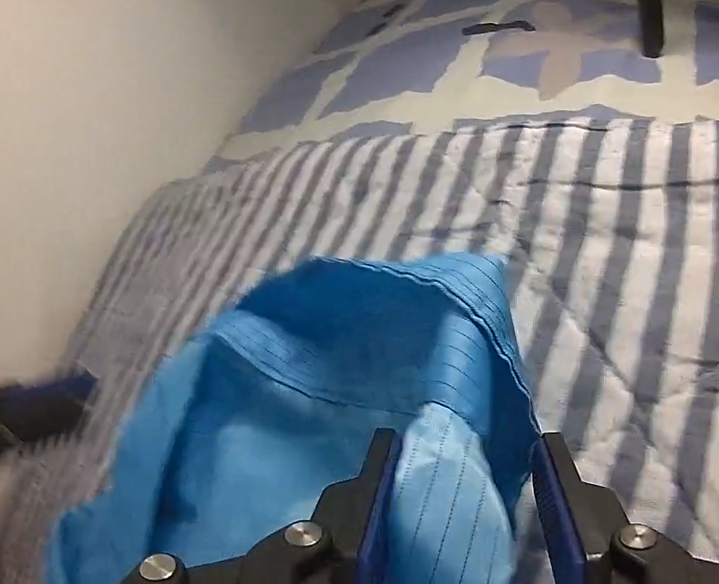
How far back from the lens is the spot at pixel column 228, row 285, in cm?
30.3 centimetres

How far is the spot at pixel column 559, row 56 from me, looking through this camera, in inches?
11.3 inches

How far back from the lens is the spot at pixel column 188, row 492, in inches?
7.5 inches

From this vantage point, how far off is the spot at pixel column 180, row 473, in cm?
19.4 centimetres

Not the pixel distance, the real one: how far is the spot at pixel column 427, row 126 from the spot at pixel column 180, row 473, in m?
0.240 metres

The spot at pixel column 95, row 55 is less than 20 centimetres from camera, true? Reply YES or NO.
NO

